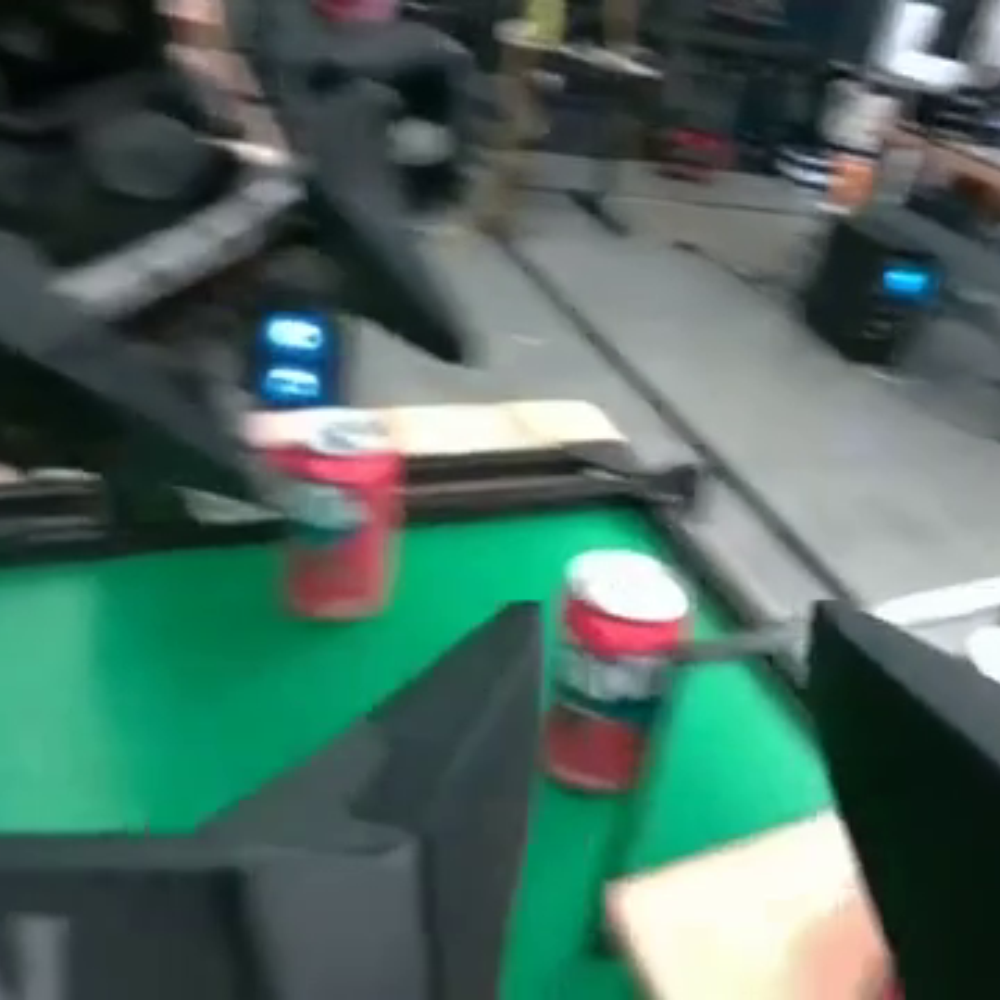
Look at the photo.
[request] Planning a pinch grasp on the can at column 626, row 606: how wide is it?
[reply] around 5.2 cm
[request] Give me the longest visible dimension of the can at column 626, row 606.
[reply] around 12.7 cm
